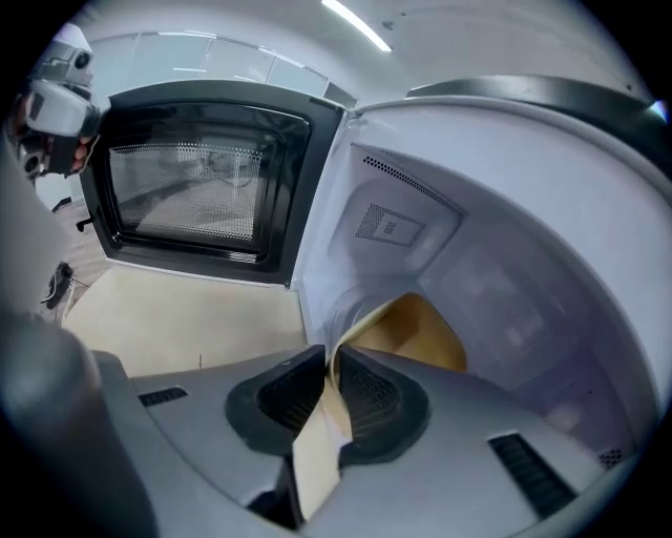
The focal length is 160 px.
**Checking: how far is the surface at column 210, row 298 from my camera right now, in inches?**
Depth: 8 inches.

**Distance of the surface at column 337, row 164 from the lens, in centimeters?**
It's roughly 14 centimeters from the lens.

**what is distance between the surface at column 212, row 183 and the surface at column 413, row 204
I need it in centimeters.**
26 centimeters or so.

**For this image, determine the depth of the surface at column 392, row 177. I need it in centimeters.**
I'd say 16 centimeters.

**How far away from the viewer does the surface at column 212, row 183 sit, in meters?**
The depth is 0.14 meters.

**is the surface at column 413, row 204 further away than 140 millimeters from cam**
yes

